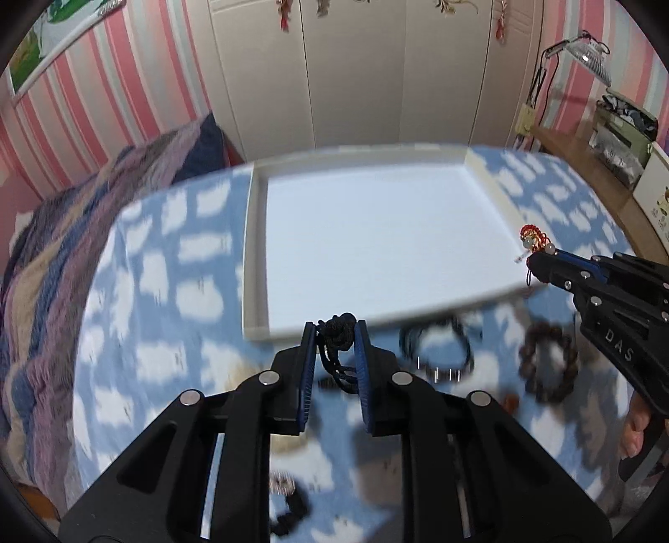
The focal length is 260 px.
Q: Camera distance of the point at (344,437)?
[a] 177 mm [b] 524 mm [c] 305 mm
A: a
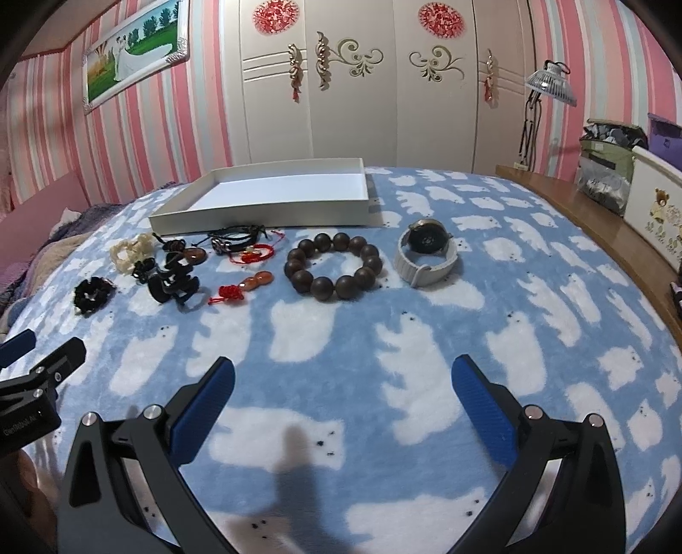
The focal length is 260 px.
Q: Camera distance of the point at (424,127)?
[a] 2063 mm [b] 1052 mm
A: b
